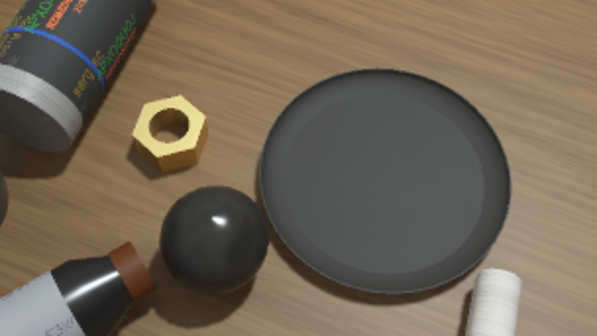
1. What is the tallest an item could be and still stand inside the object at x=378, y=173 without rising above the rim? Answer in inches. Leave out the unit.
0.3
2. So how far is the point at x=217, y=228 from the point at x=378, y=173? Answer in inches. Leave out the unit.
4.8
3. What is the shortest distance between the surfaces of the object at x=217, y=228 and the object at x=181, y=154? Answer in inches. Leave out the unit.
1.4
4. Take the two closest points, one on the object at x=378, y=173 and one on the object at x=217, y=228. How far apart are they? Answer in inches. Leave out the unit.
0.4
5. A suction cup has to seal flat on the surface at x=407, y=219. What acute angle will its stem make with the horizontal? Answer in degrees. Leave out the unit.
90
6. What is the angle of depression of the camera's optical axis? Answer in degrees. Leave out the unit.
62
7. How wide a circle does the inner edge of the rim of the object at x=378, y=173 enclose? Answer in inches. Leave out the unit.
5.9
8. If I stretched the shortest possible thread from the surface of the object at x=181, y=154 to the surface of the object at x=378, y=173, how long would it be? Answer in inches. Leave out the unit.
1.5
